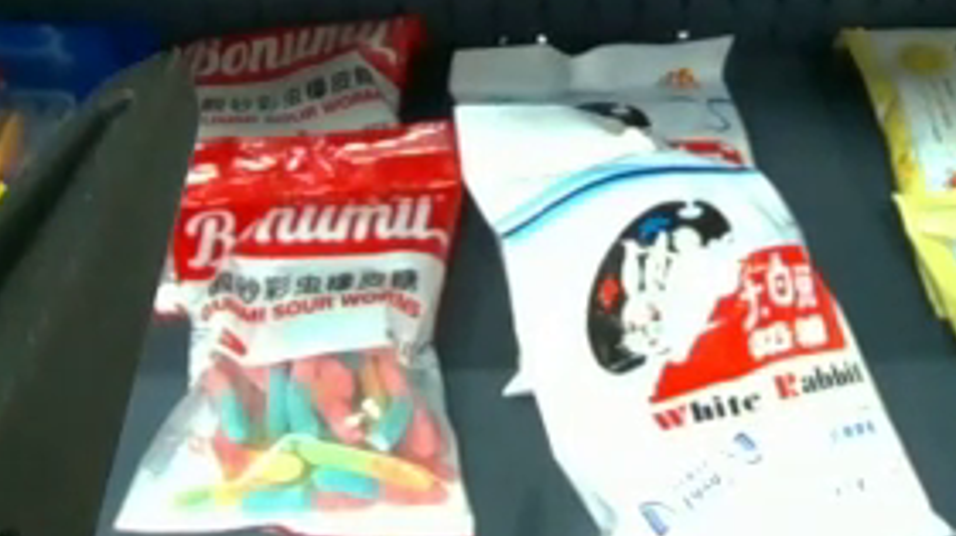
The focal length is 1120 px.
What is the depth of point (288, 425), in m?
0.42
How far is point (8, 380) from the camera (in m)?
0.08
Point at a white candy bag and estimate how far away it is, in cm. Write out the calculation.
Location: (728, 448)
Opposite edges: (532, 379), (824, 283)
Span in the image = sqrt((824 - 532)**2 + (379 - 283)**2) = 307 px
Actual span ~ 11.7 cm
Distance from the camera = focal length * actual span / span in the image = 1120 * 11.7 / 307 = 42.7 cm
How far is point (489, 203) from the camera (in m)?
0.43
